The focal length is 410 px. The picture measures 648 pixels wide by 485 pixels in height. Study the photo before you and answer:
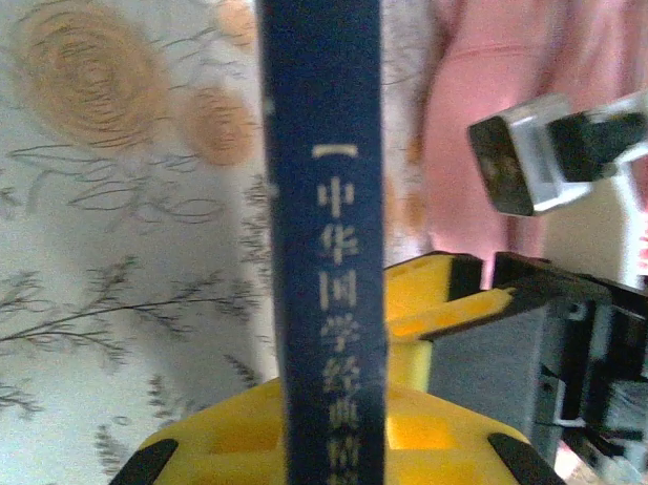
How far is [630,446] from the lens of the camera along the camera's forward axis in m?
0.125

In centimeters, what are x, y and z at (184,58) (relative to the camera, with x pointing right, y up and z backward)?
(-4.6, 6.0, -13.3)

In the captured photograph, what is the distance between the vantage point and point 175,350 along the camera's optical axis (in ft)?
0.452

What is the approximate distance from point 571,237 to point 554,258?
13 millimetres

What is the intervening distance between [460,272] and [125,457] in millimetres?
149

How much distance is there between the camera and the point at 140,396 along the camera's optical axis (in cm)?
12.9

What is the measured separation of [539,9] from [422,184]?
11.5 cm

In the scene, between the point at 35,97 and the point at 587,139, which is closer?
the point at 35,97

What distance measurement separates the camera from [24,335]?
0.104 metres

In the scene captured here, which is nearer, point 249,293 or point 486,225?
point 249,293

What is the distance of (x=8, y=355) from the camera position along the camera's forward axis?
0.102 metres

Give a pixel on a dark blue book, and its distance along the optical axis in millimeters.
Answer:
(327, 199), 44 millimeters

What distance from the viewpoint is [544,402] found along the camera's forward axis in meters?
0.128

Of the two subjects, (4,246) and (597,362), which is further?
(597,362)

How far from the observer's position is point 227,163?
14.9 centimetres

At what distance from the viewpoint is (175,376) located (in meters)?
0.138

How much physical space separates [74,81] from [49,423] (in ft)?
0.304

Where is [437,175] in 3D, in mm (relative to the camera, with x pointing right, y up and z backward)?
(67, 39, -242)
